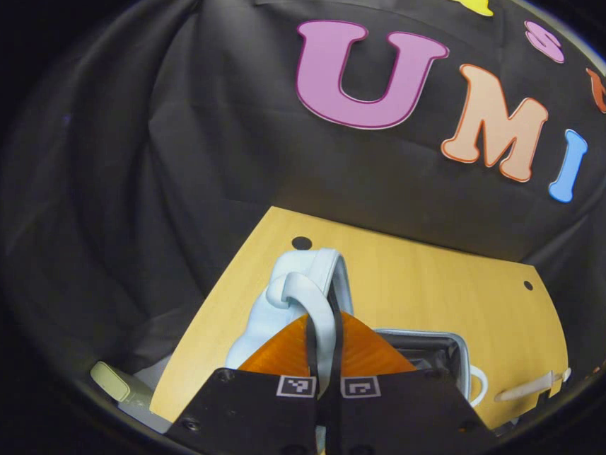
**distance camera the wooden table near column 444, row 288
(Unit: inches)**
19.6 inches

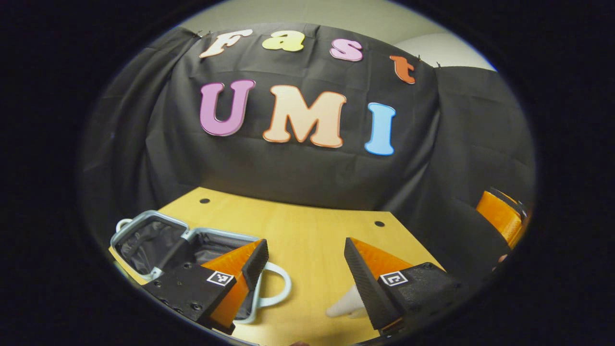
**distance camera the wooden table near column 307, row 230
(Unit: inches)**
20.9 inches

